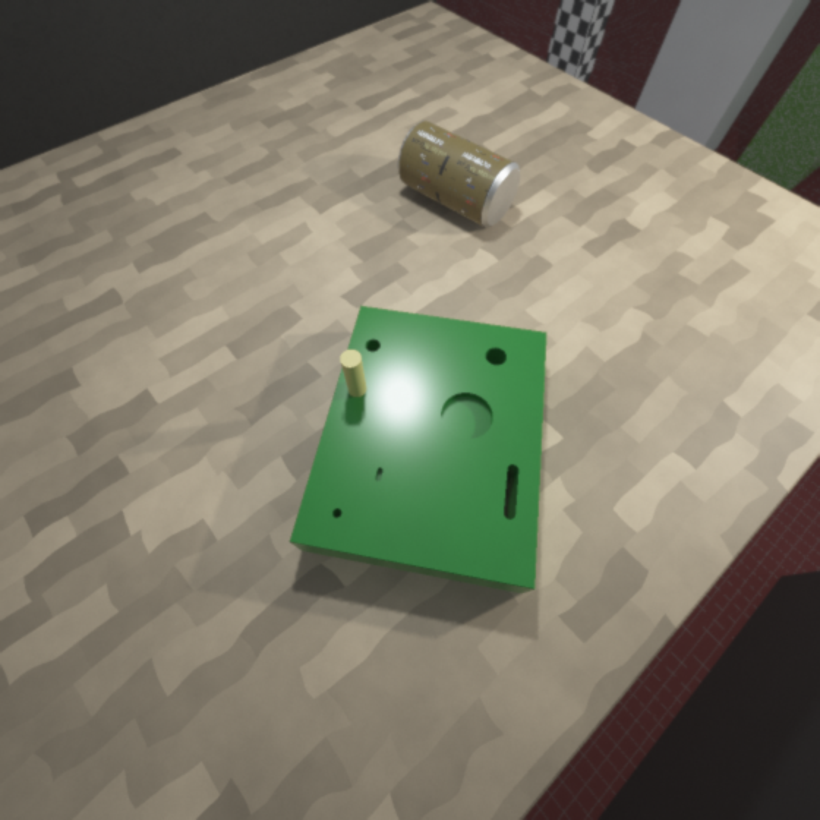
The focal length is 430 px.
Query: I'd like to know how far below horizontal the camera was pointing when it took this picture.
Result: 63°
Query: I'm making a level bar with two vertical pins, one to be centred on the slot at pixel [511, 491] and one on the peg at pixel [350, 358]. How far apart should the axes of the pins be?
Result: 5.6 inches
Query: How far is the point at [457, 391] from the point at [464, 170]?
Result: 9.7 inches
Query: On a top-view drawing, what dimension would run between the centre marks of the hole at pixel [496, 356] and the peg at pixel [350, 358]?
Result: 4.6 inches
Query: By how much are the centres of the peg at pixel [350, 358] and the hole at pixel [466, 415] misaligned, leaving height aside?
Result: 3.5 inches
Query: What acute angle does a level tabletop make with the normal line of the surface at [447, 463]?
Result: 90°
